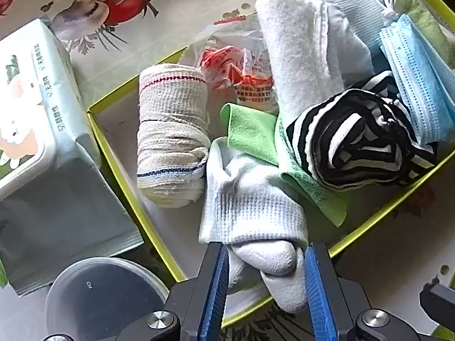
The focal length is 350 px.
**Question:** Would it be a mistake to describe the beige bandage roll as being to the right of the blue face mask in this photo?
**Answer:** Yes

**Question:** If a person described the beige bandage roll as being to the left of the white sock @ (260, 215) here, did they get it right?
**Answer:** Yes

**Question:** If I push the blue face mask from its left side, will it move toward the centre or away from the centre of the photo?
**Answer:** Away from the centre

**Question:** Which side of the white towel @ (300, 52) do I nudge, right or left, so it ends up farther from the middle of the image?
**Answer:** Left

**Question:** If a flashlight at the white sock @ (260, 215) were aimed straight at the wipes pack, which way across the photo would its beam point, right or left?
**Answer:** Left

